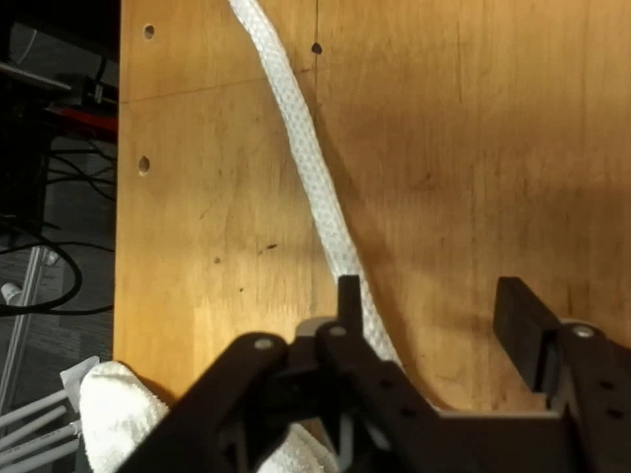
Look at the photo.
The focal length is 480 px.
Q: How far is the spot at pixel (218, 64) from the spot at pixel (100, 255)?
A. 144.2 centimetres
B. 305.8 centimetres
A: A.
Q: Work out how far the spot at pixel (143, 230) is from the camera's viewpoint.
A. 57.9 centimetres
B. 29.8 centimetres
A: B.
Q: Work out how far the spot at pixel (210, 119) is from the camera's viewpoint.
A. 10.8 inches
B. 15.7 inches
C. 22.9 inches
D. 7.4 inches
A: A.
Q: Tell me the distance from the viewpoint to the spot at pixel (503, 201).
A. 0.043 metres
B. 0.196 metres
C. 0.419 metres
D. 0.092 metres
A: B.
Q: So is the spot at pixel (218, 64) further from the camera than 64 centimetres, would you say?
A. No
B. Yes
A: A.
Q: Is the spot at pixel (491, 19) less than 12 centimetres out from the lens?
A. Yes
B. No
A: B.
